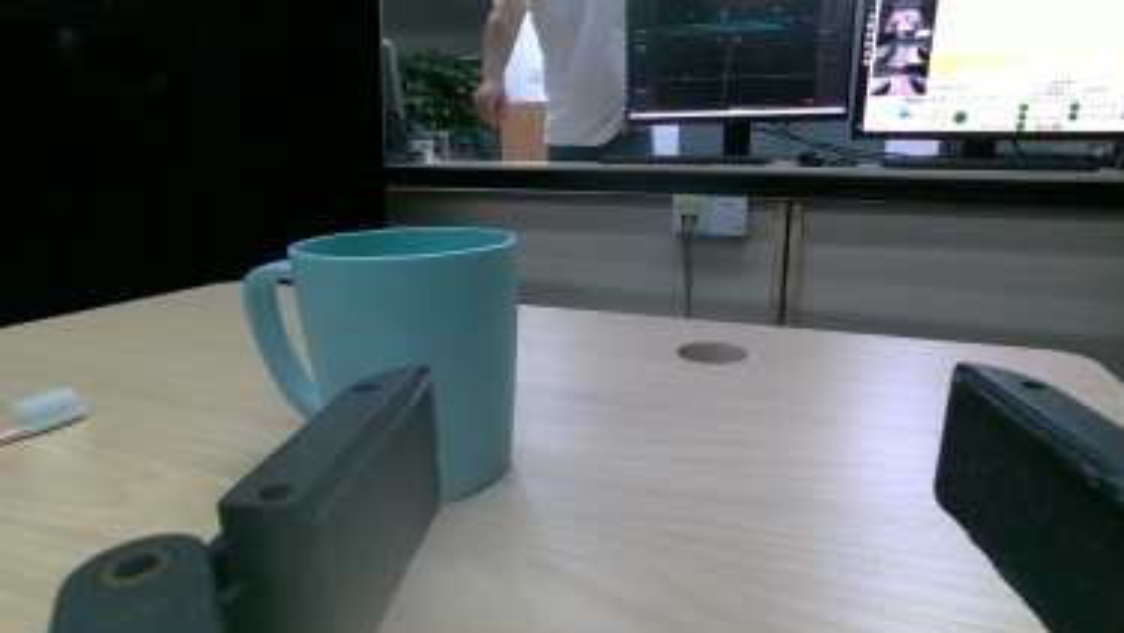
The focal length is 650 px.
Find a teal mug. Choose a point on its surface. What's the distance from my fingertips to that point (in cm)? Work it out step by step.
Where the fingertips would meet: pixel (683, 407), depth ≈ 11.2 cm
Teal mug: pixel (408, 291), depth ≈ 22.3 cm
Ahead = object depth − fingertip depth = 22.3 − 11.2 = 11.1 cm
Right of the fingertips ≈ -8.6 cm
Down from the fingertips ≈ -3.2 cm
Straight-line distance = √(ahead² + right² + down²) = √(11.1² + (-8.6)² + (-3.2)²) = 14.4 cm
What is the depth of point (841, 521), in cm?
24.9
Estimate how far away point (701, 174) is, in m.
1.216
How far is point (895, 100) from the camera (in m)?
1.538
